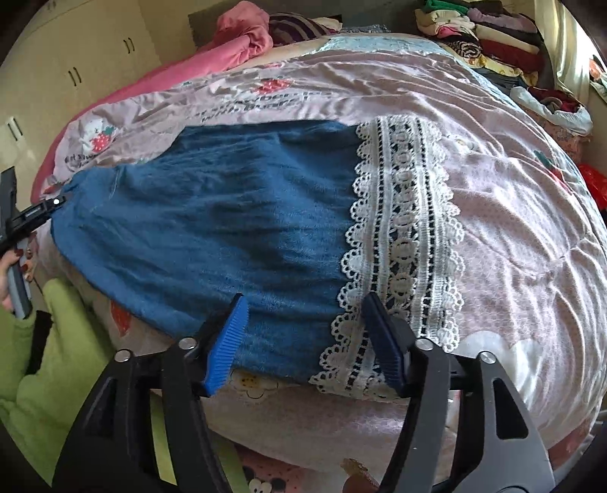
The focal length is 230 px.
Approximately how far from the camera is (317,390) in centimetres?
10.9

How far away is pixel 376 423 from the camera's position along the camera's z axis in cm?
9.4

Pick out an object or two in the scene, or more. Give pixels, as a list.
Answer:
- lace hem (402, 228)

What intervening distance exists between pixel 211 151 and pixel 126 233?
0.419ft

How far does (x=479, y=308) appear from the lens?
0.337ft

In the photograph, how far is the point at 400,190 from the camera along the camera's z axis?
0.140m

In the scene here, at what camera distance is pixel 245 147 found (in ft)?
0.705

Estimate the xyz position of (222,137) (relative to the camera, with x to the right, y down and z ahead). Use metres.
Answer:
(-0.093, -0.121, 0.240)

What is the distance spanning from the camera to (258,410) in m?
0.112

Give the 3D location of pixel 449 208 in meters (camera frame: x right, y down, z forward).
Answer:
(0.088, -0.020, 0.119)

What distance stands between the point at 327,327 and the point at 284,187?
107 millimetres

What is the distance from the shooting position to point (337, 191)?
16.2cm

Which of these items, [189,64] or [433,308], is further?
[189,64]

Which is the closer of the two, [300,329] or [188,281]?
[300,329]

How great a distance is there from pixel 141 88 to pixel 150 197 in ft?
2.564

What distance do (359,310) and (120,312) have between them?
0.219 metres

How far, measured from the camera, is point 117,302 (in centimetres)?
15.0
